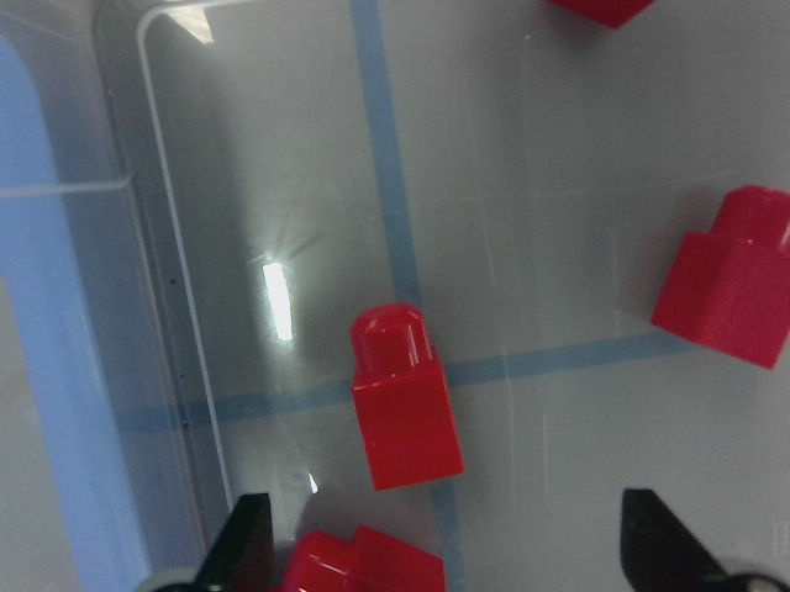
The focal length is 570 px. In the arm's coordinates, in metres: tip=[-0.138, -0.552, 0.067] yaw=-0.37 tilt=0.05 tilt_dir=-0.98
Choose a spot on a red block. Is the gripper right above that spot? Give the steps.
Red block: at (401, 395)
Where the gripper would land: (433, 461)
Offset right in the image ≈ -0.010 m
Offset up in the image ≈ 0.022 m
Image right, in the arm's axes = (cos(yaw), sin(yaw)) = (cos(-0.37), sin(-0.37)) = (0.932, -0.362)
Image up, in the arm's axes = (-sin(yaw), cos(yaw)) = (0.362, 0.932)
Move = offset right × image right + offset up × image up = -0.010 × (0.932, -0.362) + 0.022 × (0.362, 0.932) = (-0.001, 0.024) m
Goal = tip + move = (-0.138, -0.552) + (-0.001, 0.024) = (-0.139, -0.528) m
Distance to move = √((-0.001)² + 0.024²) = 0.024 m
Lined up (within 0.02 m)? 0.024 ≥ 0.02, so no
